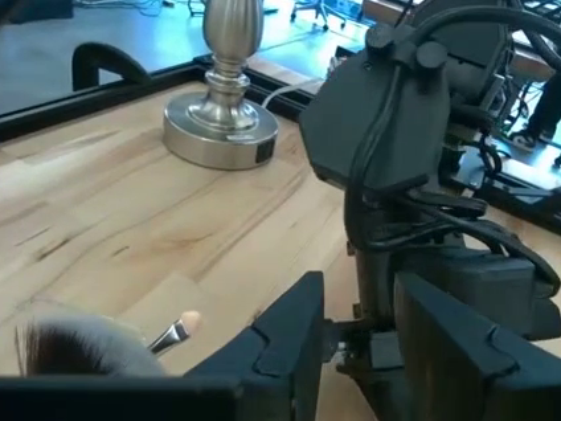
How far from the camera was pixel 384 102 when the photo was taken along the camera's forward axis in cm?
19.3

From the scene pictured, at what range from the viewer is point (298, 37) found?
3749 mm

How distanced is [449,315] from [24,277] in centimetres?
31.2

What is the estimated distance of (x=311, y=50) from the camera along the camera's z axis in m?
3.582

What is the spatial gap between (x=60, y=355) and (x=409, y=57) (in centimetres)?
18.0

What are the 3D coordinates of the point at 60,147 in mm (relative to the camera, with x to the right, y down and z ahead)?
(-215, -62, 444)

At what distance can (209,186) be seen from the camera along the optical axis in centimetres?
44.0

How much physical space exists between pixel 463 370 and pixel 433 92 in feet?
0.507

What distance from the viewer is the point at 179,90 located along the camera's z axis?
608 mm

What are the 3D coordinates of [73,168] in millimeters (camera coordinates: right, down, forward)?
(-192, -39, 420)

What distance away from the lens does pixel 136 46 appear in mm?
3186

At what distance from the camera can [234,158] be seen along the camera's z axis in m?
0.464

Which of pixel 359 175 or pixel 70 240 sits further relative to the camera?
pixel 70 240

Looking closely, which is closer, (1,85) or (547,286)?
(547,286)

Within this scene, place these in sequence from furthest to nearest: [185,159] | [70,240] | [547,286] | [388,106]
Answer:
[185,159]
[70,240]
[547,286]
[388,106]

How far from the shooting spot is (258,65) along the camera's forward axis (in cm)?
74.0

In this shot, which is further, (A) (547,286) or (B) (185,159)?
(B) (185,159)

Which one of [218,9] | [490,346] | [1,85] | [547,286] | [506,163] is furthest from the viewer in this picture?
[1,85]

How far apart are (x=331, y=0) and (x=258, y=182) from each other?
419.1cm

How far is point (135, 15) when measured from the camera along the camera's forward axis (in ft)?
12.367

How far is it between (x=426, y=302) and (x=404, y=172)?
0.378ft

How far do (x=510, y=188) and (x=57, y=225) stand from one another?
494 millimetres

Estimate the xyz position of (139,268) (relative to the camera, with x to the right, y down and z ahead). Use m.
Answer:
(-0.105, 0.044, 0.334)
